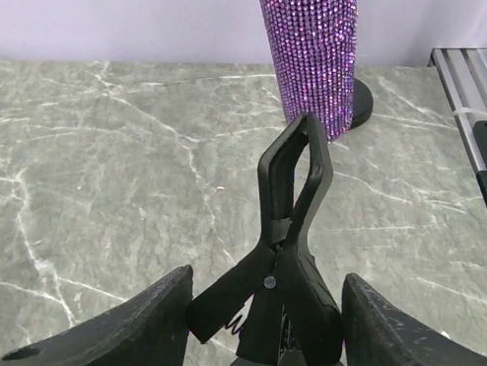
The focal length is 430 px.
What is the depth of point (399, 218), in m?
0.430
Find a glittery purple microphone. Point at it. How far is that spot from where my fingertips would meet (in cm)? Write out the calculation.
Where the fingertips would meet: at (268, 280), depth ≈ 14.9 cm
Glittery purple microphone: at (309, 16), depth ≈ 16.3 cm
Forward = object depth - fingertip depth = 16.3 - 14.9 = 1.4 cm
Right of the fingertips ≈ 1.5 cm
Down from the fingertips ≈ -10.0 cm
Straight-line distance = √(forward² + right² + down²) = √(1.4² + 1.5² + (-10.0)²) = 10.2 cm
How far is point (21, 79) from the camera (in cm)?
59.7
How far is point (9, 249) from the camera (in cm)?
40.5
